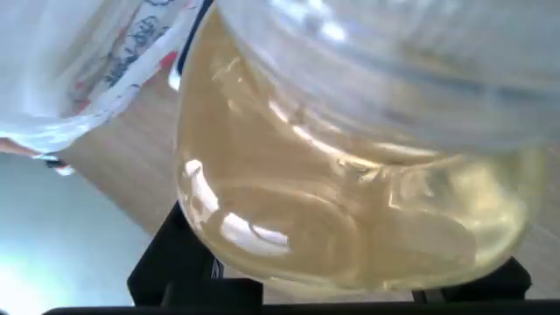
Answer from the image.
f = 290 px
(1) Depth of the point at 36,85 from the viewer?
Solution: 14.1 in.
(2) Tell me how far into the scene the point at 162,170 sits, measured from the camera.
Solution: 12.3 in.
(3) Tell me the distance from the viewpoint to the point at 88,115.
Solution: 11.2 in.
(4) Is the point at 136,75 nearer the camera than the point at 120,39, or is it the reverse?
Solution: The point at 136,75.
